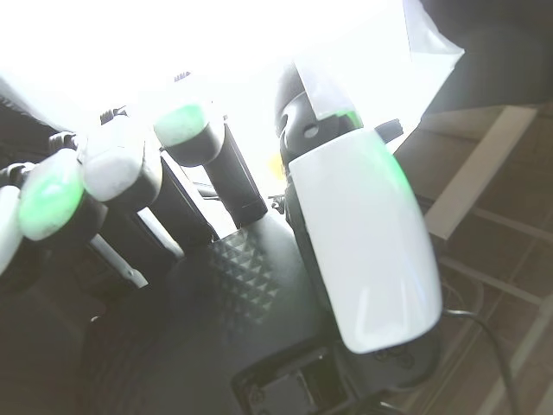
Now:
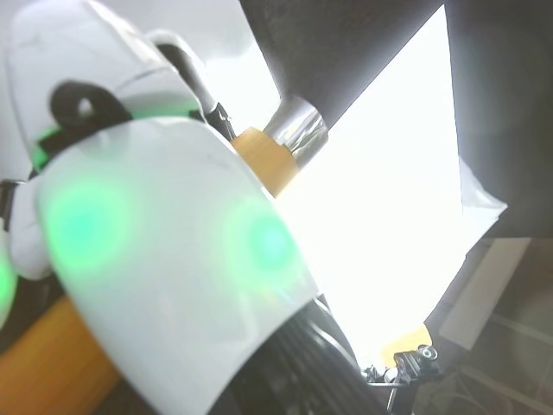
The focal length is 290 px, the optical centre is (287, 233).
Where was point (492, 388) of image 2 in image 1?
[463, 273]
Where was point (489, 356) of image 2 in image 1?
[465, 246]
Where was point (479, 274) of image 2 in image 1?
[464, 168]
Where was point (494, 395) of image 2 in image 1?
[465, 279]
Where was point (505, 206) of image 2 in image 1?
[462, 52]
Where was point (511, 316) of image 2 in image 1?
[491, 207]
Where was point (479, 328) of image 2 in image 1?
[459, 221]
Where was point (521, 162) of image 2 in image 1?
out of view
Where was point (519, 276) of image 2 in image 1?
[505, 168]
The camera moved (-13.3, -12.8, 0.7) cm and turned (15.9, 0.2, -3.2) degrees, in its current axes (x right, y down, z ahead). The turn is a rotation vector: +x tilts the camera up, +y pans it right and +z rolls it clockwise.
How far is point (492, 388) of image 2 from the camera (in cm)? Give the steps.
Match in image 1: (463, 273)
Lens distortion: too large to triangulate
Depth by eye ~ 177.3 cm
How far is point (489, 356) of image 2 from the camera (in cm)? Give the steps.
Match in image 1: (465, 246)
Lens distortion: too large to triangulate
Depth by eye ~ 186.0 cm
